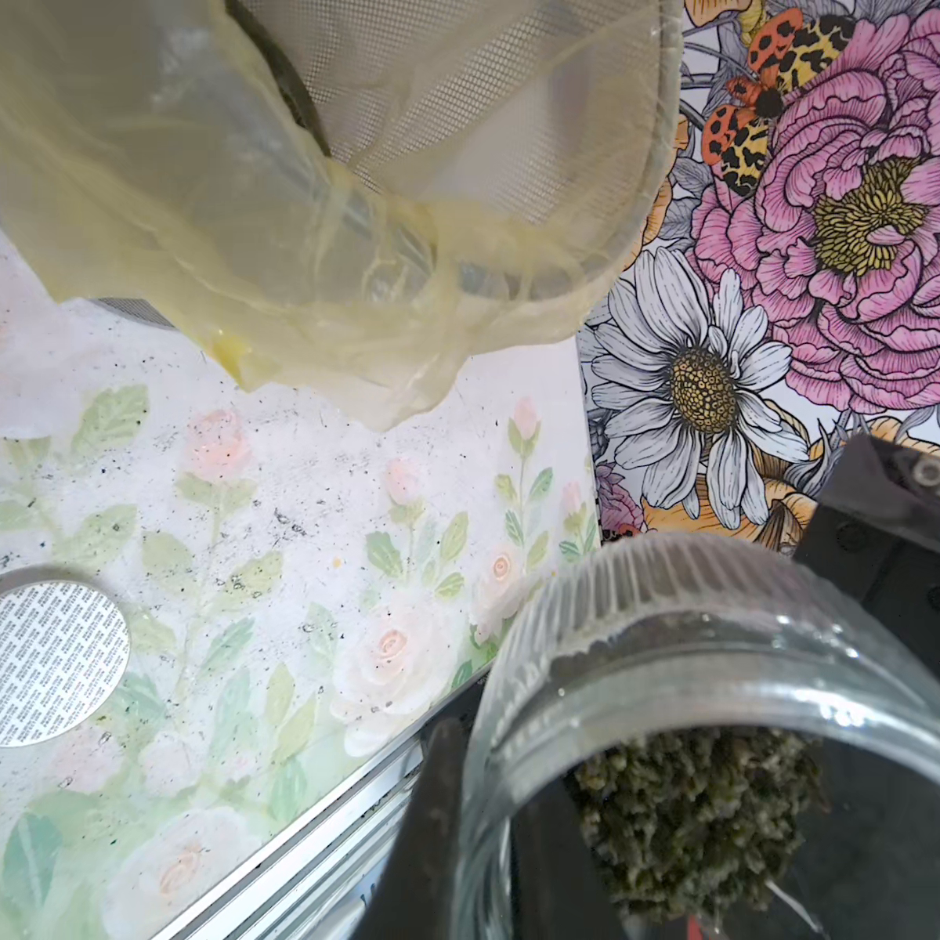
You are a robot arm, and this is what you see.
Q1. What horizontal-and-vertical displacement aligns the gripper with the yellow plastic bag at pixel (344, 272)? No need to be exact.
A1. Jog 0.03 metres to the left and 0.07 metres up.

Q2. what's the forward distance to the yellow plastic bag from the fingertips along the gripper's pointing direction
No need to be exact.
A2. That'd be 0.06 metres.

